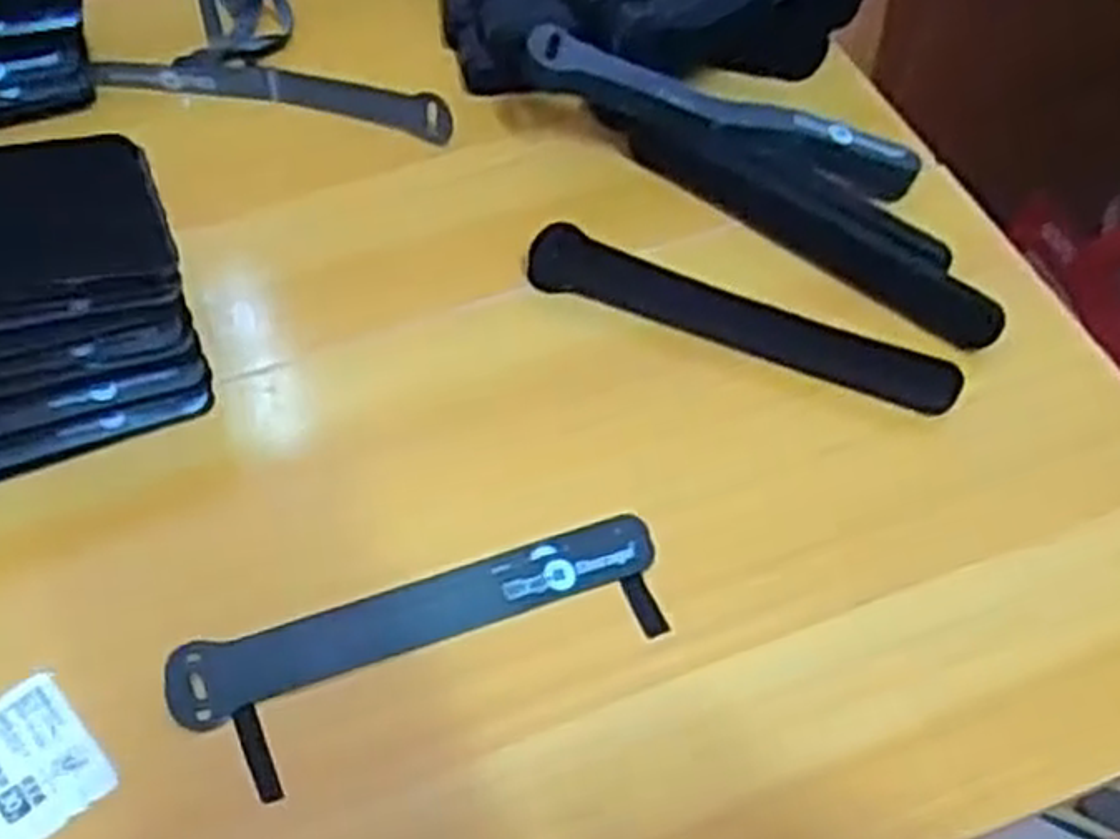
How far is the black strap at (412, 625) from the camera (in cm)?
46.6
